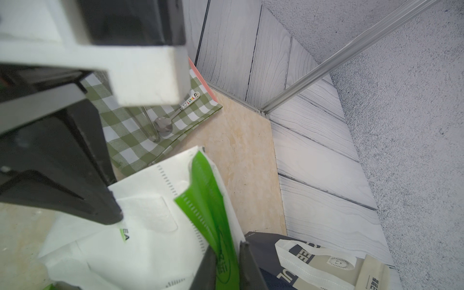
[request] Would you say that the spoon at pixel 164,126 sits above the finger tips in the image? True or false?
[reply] True
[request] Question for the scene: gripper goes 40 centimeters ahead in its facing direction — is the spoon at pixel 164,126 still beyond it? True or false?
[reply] False
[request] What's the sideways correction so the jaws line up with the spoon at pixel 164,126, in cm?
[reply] left: 14.0
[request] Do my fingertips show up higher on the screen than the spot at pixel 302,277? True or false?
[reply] True
